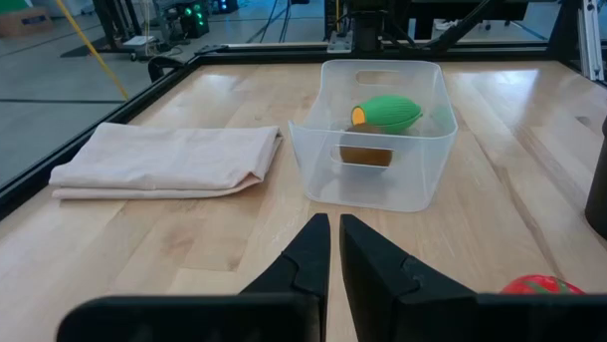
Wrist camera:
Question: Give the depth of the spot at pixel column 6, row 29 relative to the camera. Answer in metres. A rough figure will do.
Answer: 4.67 metres

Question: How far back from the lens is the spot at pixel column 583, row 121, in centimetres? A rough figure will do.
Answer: 41 centimetres

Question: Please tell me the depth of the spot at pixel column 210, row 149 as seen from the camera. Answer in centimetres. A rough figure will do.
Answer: 37 centimetres

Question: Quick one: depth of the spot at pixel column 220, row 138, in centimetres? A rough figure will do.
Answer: 39 centimetres

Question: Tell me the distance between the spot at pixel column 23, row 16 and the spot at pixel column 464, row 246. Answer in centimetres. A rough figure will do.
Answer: 662 centimetres

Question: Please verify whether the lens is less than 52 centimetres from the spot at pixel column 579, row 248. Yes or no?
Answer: yes

